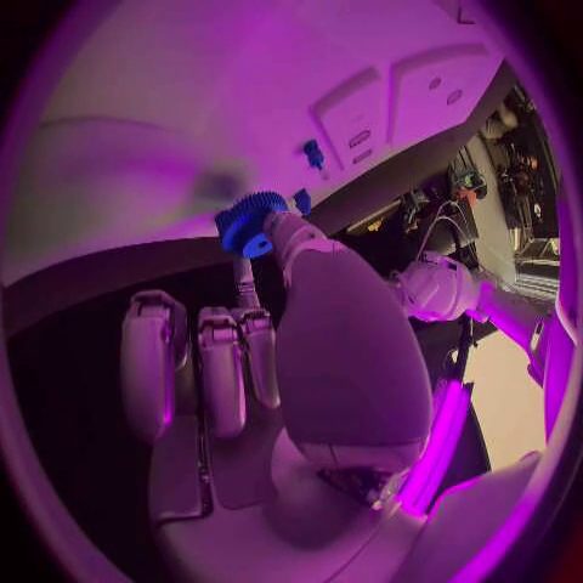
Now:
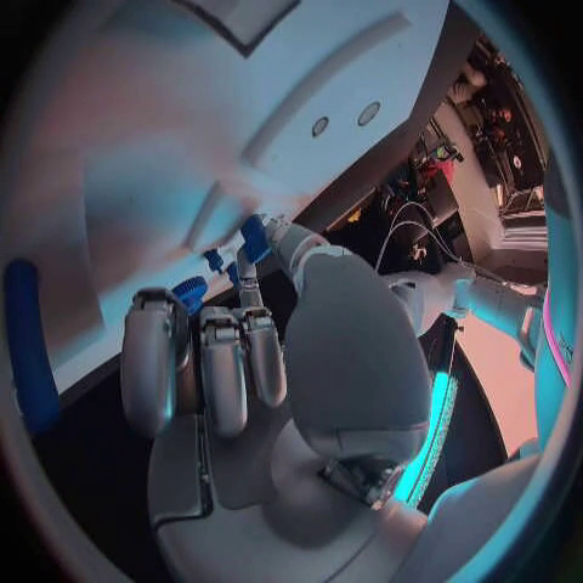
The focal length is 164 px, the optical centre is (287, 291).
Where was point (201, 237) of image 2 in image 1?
[336, 107]
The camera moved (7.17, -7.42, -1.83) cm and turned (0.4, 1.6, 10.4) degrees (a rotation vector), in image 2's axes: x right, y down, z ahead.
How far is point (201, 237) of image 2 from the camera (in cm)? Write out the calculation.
Same point in image 1: (336, 107)
Lens distortion: too large to triangulate
Depth by eye ≈ 10.1 cm
